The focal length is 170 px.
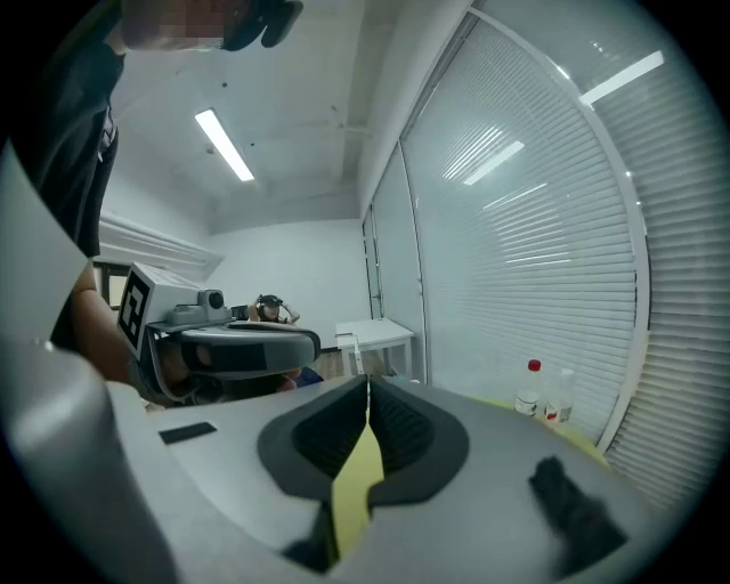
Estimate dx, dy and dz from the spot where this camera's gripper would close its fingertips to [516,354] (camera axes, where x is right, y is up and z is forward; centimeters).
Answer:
(56.8, -18.5, 40.0)

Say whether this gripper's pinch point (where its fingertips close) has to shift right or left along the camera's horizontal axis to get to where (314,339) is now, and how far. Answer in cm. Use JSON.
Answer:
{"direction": "left", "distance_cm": 3.4}

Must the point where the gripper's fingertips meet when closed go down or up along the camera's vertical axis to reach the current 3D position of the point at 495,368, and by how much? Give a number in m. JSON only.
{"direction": "down", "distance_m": 0.285}

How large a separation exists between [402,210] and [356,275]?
1.960 metres

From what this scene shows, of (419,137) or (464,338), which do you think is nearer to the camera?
(464,338)

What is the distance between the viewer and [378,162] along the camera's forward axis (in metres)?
1.718

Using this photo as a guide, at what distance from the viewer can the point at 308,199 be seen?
3023 millimetres

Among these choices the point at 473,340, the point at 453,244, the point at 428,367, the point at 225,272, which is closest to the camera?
the point at 473,340

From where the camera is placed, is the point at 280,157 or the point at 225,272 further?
the point at 225,272

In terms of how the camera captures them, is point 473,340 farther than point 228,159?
No

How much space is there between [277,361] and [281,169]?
360.0 cm

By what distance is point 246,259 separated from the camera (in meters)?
2.806

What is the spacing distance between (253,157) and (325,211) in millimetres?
1579

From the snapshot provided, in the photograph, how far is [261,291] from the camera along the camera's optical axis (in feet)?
9.425

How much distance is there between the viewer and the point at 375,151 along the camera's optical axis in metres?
1.736

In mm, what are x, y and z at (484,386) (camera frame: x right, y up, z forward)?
(557, -454, 665)

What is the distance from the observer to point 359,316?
3.255 m

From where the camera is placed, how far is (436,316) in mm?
1076

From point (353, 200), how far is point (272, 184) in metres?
1.674

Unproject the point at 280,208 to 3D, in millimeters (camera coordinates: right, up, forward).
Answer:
(-1675, 1594, 2915)

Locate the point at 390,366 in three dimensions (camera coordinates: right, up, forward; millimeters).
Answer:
(311, -1004, 2156)

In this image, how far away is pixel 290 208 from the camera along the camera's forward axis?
9.692ft

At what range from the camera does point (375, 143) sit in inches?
67.05

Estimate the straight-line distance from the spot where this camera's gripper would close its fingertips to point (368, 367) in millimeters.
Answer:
2613

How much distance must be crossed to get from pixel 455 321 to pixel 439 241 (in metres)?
0.469

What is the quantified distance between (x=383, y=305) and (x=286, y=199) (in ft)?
9.014

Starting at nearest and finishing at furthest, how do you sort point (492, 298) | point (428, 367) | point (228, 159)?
point (492, 298), point (428, 367), point (228, 159)
